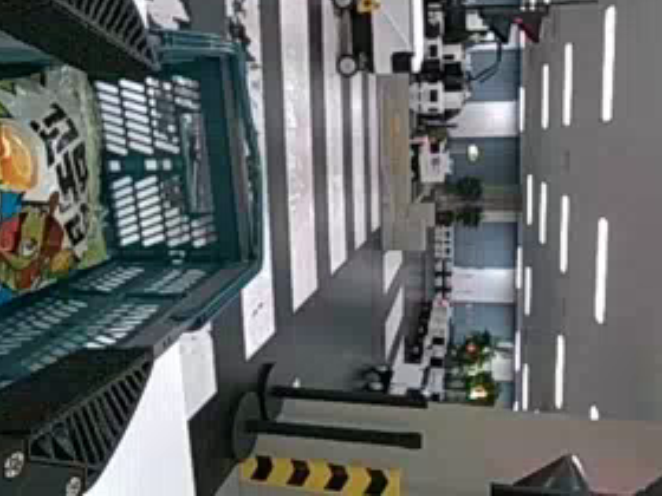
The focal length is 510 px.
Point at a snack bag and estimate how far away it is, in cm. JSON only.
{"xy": [5, 135], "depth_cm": 32.1}
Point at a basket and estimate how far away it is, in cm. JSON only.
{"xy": [180, 173], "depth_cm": 45.8}
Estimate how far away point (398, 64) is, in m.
4.28
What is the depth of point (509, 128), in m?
13.34
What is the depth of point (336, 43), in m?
4.35
